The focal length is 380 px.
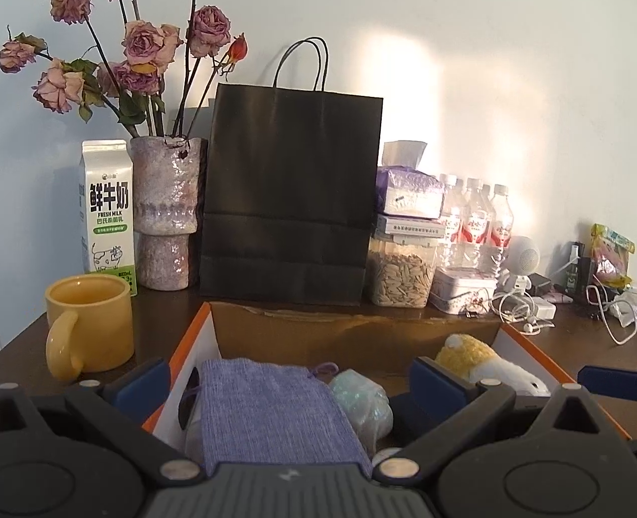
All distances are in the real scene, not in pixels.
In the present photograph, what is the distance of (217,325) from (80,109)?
35.7cm

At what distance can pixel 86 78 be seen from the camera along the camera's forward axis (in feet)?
1.412

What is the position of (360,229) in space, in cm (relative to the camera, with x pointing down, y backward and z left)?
(-4.4, -55.9, -6.3)

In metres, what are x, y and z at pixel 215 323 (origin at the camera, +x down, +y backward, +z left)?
(0.063, -0.356, 0.101)

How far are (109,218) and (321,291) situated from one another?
33.3 centimetres

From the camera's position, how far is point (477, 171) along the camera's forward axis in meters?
0.679

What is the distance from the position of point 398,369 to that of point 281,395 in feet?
0.588

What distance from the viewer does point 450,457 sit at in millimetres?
64

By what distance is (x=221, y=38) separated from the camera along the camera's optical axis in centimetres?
41.0

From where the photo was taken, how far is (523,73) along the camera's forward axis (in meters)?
0.639

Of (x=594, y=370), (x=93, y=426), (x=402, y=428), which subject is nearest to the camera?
(x=93, y=426)

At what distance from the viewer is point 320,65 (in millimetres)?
584

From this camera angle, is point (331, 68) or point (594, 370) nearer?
point (594, 370)

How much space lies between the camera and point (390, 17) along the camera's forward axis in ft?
1.913

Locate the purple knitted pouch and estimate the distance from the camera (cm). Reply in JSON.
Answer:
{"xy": [272, 415], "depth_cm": 23.1}

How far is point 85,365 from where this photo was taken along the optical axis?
0.994 feet

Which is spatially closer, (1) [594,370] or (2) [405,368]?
(1) [594,370]

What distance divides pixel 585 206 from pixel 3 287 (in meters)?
1.362
